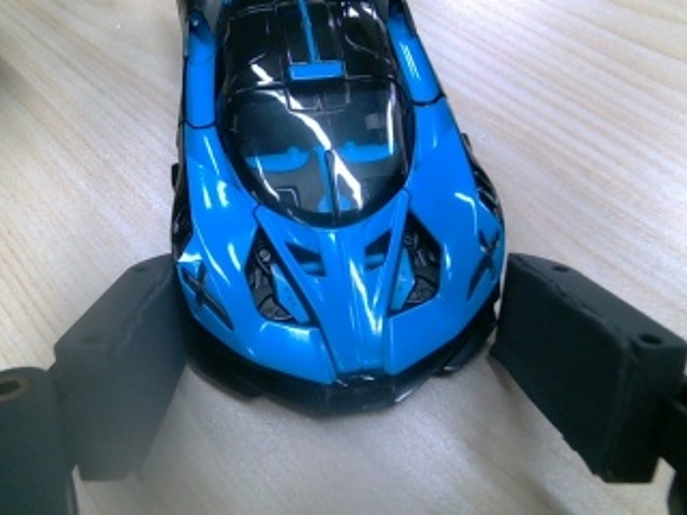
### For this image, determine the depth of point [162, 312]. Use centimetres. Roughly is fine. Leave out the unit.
7

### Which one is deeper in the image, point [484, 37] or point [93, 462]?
point [484, 37]

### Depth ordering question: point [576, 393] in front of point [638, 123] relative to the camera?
yes

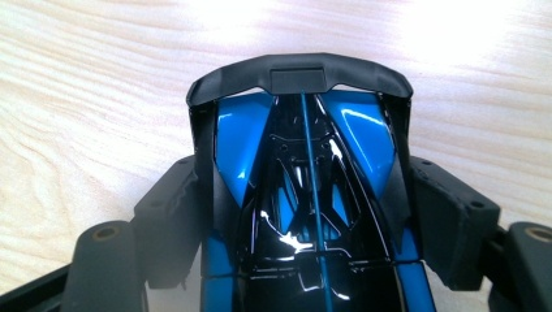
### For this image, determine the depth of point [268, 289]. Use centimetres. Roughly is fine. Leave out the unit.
7

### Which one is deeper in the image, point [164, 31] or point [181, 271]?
point [164, 31]

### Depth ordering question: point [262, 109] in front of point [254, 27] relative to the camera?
yes

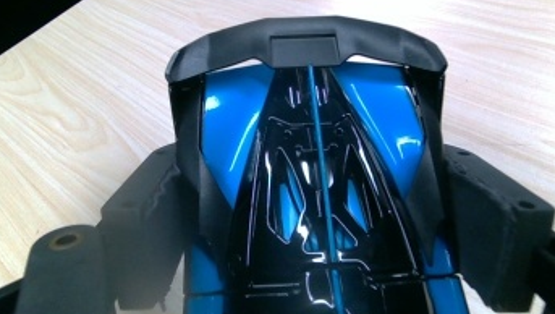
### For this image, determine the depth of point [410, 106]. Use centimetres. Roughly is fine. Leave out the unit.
8

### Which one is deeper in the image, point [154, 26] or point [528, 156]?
point [154, 26]

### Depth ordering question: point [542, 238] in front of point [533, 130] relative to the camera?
yes

